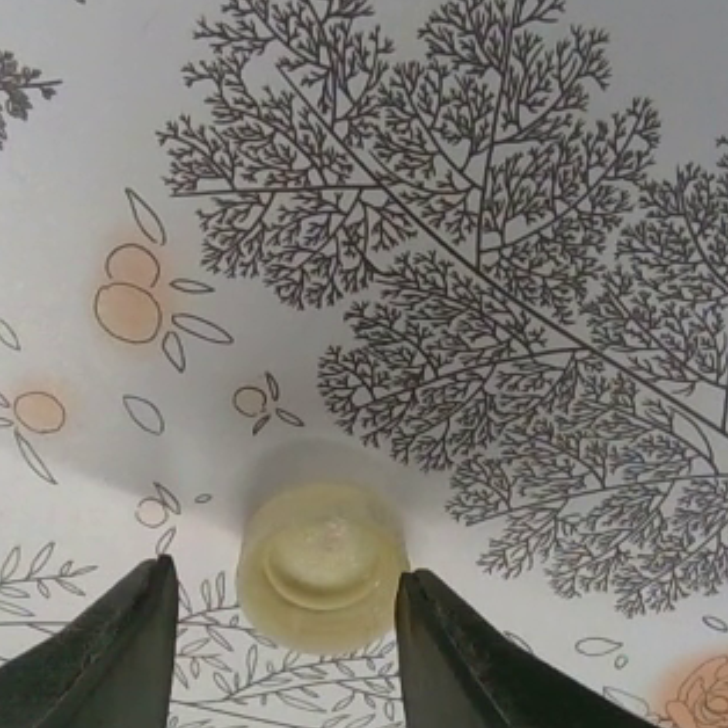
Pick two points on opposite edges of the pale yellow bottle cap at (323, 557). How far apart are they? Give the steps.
Physical size ≈ 3.1 cm
Edges: (307, 649), (337, 485)
Size in the image = √((337 − 307)² + (649 − 485)²) = 167 px
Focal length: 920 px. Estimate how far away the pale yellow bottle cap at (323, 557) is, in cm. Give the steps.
Depth = focal length × physical size / size in the image = 920 × 3.1 / 167 = 17.1 cm
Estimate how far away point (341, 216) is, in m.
0.14
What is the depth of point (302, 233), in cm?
13.9
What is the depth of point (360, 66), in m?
0.13
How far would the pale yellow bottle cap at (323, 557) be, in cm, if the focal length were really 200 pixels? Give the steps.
Depth = focal length × physical size / size in the image = 200 × 3.1 / 167 = 3.7 cm
